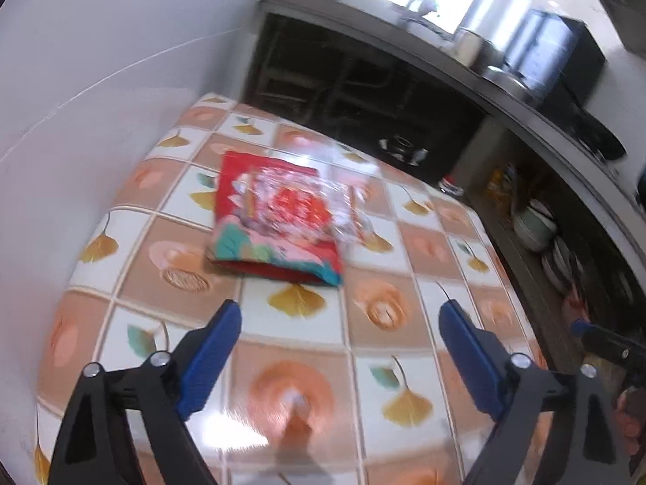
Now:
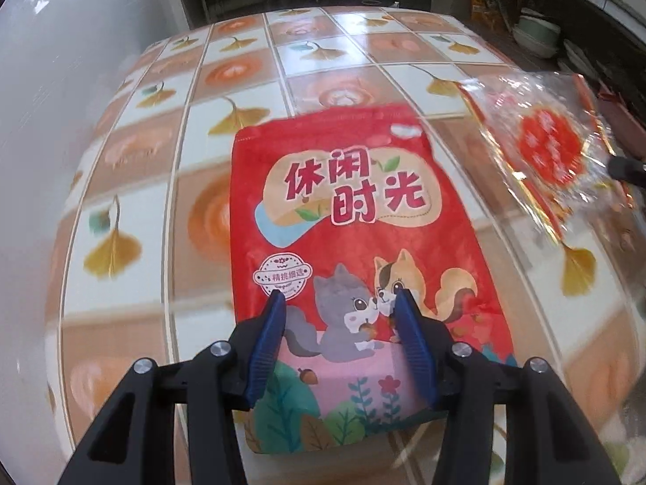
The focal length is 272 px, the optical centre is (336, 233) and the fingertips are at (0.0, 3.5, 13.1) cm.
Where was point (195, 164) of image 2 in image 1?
[256, 335]
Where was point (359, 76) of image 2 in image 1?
[398, 287]
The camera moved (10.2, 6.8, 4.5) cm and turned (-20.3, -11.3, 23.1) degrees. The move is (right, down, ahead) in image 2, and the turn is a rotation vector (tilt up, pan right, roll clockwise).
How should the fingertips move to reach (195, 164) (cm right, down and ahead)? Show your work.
Same point in image 1: (256, 335)
Lens distortion: too large to triangulate
Estimated depth ≈ 17.6 cm
Right of the camera ≈ -10.4 cm
Down from the camera ≈ -5.0 cm
Offset = (right, down, depth) - fingertips = (-10.4, -5.0, 17.6) - (0.0, 3.5, 13.1) = (-10.4, -8.5, 4.5) cm
Would closing now pinch that exact spot? no
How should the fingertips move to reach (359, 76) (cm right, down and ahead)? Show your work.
Same point in image 1: (398, 287)
Lens distortion: noticeable, but triangulation still works here
With the camera's turn undone = (398, 287) rotated by (20.3, 11.3, -23.1) degrees = (456, 150)
Parallax in x = 456 - 359 = 97 px
Pixels from centre = 456 - 336 = 120 px
Depth = (focal length × move right - pixels from centre × move ahead) / parallax = (272 × 10.2 - 120 × 4.5) / 97 = (2774.4 - 540) / 97 = 2234.4 / 97 = 23.0 cm
Right of the camera ≈ 2.2 cm
Down from the camera ≈ -15.1 cm
Offset = (right, down, depth) - fingertips = (2.2, -15.1, 23.0) - (0.0, 3.5, 13.1) = (2.2, -18.6, 9.9) cm
Would closing now pinch that exact spot? no
